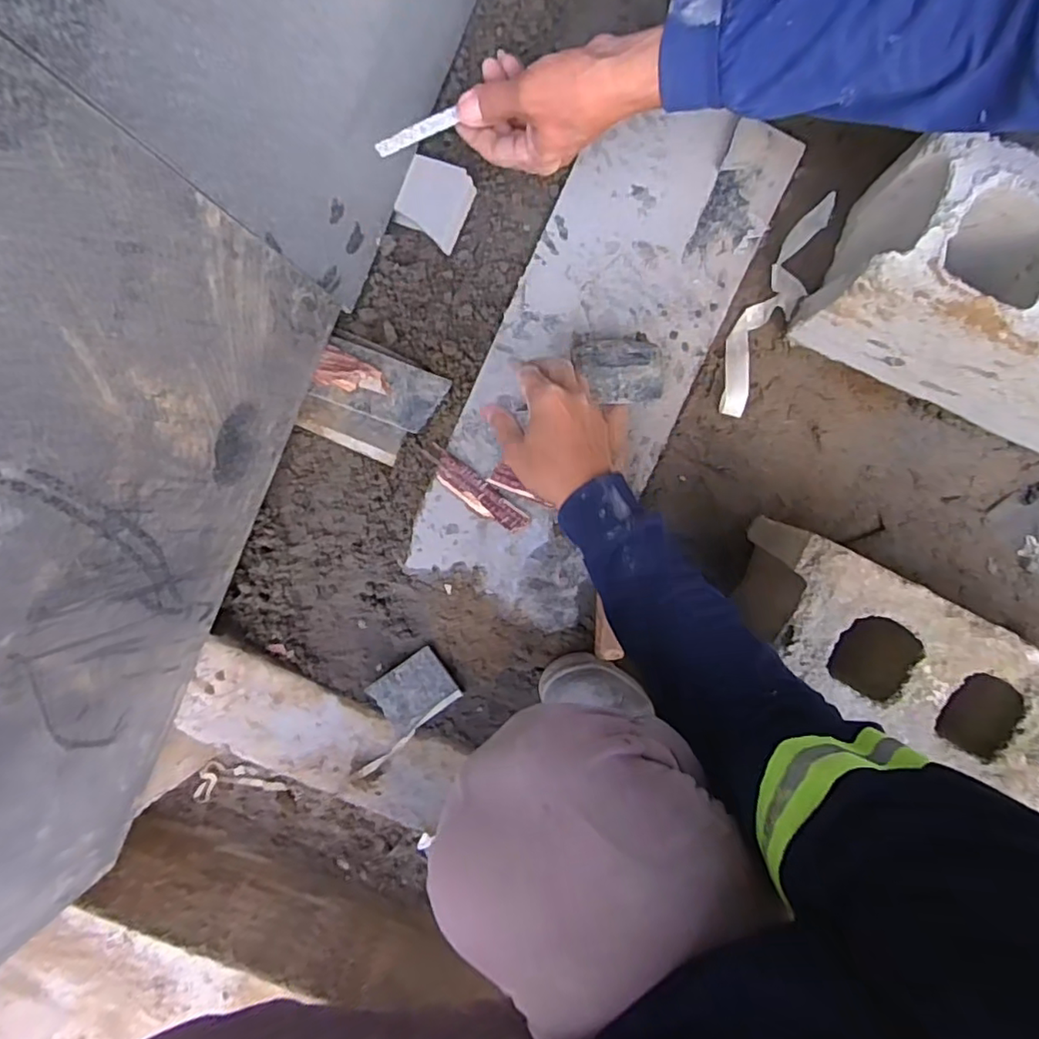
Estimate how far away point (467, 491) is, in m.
0.649
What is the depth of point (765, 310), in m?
0.638
